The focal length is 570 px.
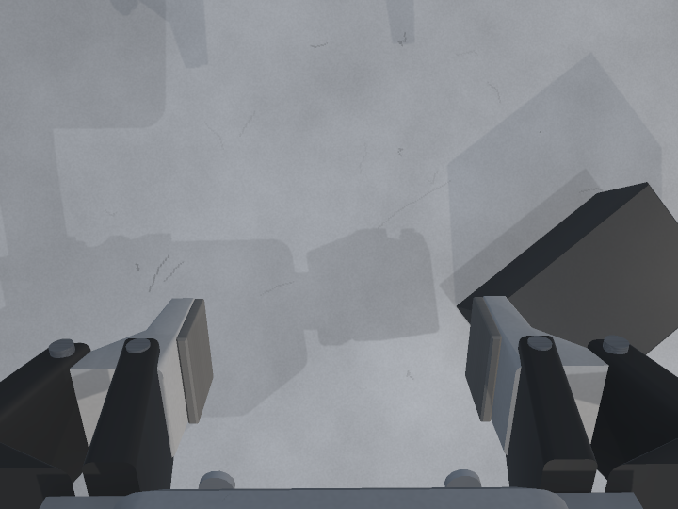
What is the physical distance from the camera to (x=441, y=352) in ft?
0.687

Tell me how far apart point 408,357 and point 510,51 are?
0.394 ft

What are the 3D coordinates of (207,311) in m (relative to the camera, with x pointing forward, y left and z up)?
(0.203, 0.047, -0.020)

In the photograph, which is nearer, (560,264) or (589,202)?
(560,264)

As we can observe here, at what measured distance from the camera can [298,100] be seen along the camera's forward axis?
0.206 m

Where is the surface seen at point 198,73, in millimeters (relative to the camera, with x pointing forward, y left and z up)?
(203, 50, 65)

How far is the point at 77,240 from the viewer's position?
19.9cm

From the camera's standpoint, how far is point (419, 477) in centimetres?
20.8

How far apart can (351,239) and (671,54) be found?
142 mm

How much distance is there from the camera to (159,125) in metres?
0.202

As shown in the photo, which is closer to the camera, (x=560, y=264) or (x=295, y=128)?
(x=560, y=264)

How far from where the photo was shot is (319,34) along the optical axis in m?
0.207

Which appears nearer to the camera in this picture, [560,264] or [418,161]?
[560,264]

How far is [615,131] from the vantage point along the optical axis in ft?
0.707

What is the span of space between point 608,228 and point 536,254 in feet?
0.083

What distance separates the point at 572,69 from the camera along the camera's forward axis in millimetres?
215

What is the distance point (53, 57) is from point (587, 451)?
0.204 metres

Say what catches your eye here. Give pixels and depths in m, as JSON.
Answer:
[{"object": "box", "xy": [599, 272], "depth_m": 0.181}]
